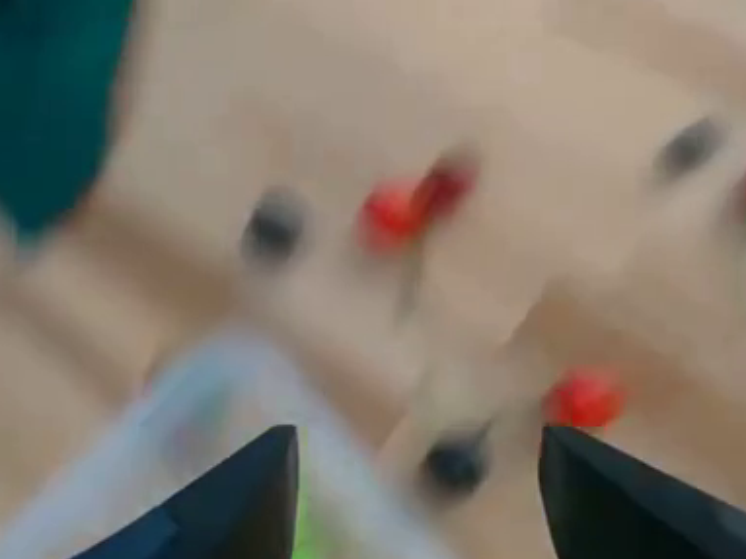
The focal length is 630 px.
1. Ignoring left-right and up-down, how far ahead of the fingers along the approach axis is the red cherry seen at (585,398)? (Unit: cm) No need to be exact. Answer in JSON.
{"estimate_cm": 12}
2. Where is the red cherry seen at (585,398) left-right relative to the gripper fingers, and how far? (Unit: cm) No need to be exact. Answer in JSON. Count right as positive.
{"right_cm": 7}
